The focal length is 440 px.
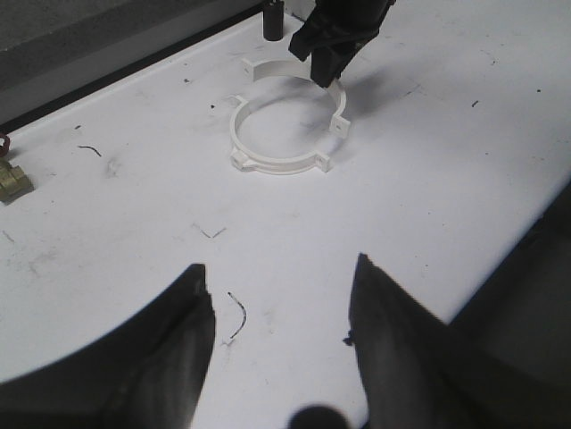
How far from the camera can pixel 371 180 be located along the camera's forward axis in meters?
0.48

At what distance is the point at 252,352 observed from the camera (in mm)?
362

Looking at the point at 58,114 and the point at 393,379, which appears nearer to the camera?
the point at 393,379

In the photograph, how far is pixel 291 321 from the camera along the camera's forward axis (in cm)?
37.9

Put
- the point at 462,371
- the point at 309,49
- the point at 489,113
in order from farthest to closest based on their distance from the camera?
the point at 489,113 → the point at 309,49 → the point at 462,371

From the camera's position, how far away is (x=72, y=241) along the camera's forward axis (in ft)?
1.40

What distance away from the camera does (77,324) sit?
0.38m

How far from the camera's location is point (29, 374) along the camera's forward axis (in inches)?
2.70

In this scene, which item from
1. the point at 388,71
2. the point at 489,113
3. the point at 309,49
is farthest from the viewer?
the point at 388,71

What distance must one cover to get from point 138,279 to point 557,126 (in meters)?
0.51

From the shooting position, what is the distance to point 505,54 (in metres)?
0.62

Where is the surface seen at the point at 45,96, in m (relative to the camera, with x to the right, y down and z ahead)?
(-0.289, -0.117, 0.531)

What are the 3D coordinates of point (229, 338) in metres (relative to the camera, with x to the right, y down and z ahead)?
(-0.047, 0.121, 0.369)

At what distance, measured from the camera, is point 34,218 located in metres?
0.44

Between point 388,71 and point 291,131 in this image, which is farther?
point 388,71

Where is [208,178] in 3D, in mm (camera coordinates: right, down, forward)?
(-85, -18, 478)

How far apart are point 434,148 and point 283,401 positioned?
0.32 metres

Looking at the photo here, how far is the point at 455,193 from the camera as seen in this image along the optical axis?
1.532 ft

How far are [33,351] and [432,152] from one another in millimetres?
438

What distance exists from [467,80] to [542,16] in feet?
0.74

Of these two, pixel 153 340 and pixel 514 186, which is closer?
pixel 153 340

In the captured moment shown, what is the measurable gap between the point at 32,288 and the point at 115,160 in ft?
0.52

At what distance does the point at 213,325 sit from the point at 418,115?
47.9 centimetres
